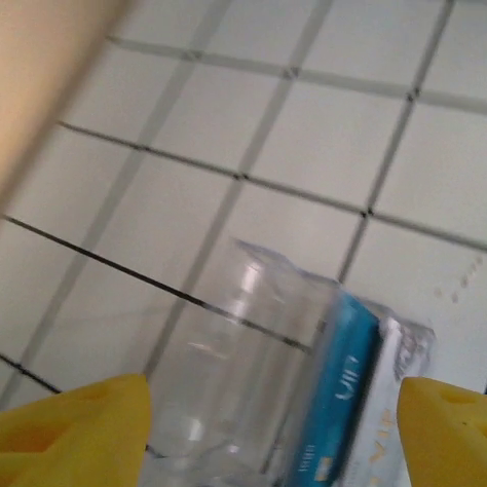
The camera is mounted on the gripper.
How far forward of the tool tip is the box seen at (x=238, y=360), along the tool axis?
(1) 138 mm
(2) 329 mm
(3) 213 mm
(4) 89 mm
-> 1
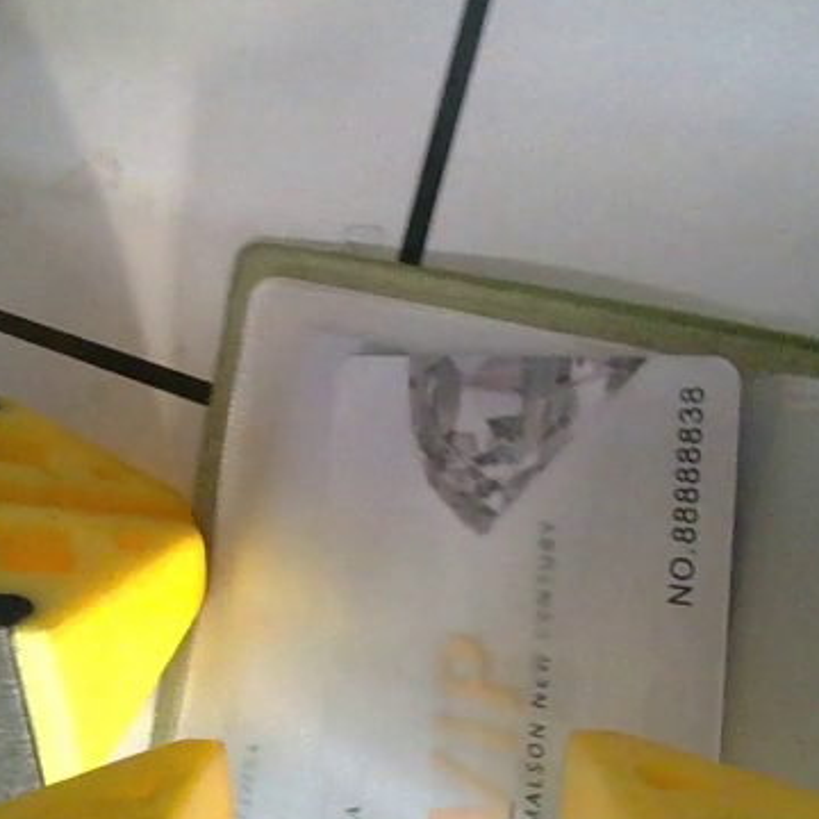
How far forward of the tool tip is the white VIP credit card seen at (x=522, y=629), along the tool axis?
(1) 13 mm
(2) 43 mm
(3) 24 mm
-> 3
